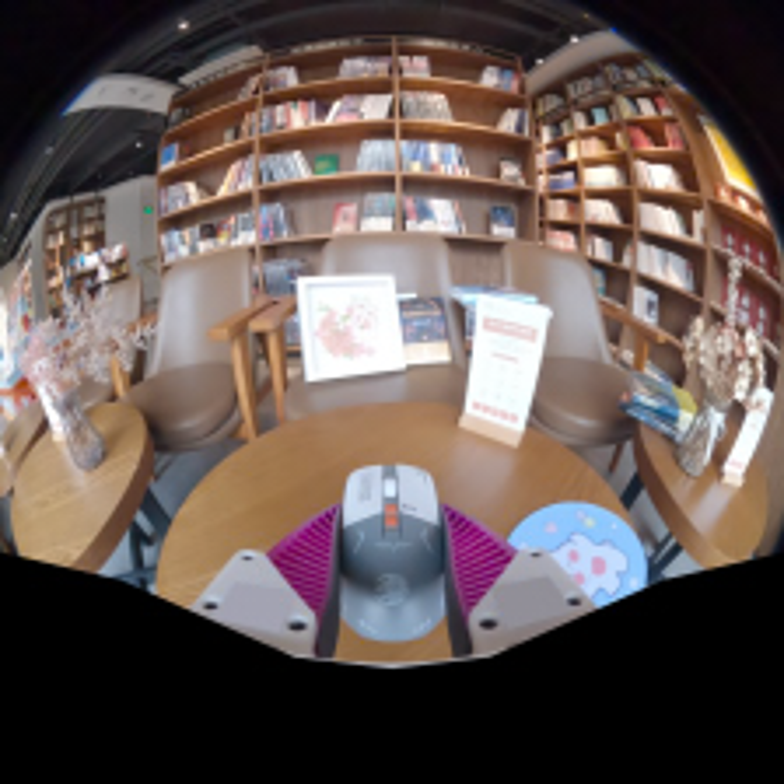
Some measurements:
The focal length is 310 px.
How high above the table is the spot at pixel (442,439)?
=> It's 0 millimetres up.
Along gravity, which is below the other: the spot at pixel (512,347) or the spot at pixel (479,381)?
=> It's the spot at pixel (479,381).
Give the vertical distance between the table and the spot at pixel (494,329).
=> It's 168 millimetres up.
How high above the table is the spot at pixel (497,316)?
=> Its height is 187 millimetres.
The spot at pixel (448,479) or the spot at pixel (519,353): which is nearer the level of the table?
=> The spot at pixel (448,479) is lower.
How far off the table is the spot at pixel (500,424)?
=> It's 22 millimetres up.
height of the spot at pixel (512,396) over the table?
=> Its height is 74 millimetres.
